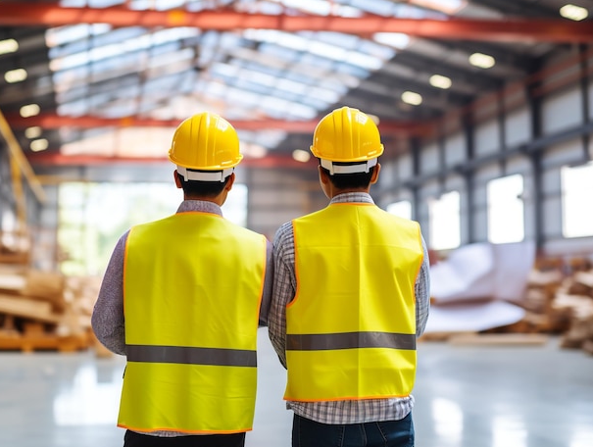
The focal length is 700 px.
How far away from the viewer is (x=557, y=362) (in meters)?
10.2

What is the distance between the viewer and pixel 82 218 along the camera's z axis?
32.9 metres

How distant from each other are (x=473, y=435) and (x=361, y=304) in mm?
3716

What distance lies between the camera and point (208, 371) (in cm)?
213

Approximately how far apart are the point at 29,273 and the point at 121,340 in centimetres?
1003

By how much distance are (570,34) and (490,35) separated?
1821 millimetres

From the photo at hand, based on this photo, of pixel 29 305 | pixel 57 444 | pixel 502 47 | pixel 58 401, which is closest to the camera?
pixel 57 444

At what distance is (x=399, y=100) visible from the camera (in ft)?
84.6

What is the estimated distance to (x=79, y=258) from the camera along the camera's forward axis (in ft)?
107

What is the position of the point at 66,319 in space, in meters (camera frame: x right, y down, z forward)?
(-3.85, 1.60, 11.76)

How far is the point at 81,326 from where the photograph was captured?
1209 centimetres

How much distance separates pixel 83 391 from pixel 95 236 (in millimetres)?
26241

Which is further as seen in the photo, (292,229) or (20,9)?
(20,9)

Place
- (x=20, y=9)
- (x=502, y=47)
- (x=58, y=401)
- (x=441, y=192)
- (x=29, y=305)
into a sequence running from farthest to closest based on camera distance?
(x=441, y=192), (x=502, y=47), (x=20, y=9), (x=29, y=305), (x=58, y=401)

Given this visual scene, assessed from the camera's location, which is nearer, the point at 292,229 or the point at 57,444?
the point at 292,229

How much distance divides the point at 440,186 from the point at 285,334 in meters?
24.7

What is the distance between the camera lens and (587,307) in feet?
43.4

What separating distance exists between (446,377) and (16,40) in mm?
15299

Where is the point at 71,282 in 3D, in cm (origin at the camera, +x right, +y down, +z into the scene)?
(-541, 142, 1690)

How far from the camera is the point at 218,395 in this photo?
2.13 metres

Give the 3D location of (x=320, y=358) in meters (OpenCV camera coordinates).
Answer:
(0.07, 0.42, 2.17)

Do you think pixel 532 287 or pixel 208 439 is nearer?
pixel 208 439

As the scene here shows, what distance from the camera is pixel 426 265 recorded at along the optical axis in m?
2.36
